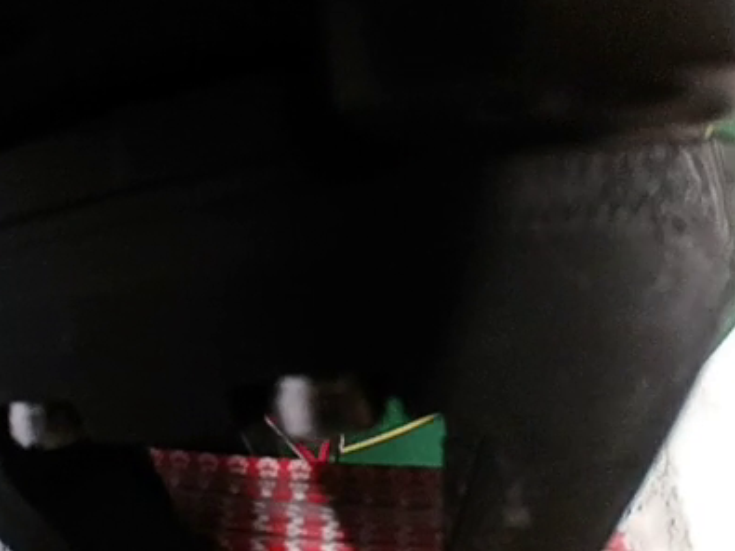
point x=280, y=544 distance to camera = 6.2 cm
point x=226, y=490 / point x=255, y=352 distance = 4.0 cm
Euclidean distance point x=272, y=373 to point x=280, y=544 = 3.3 cm
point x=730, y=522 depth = 16.5 cm
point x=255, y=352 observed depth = 3.8 cm
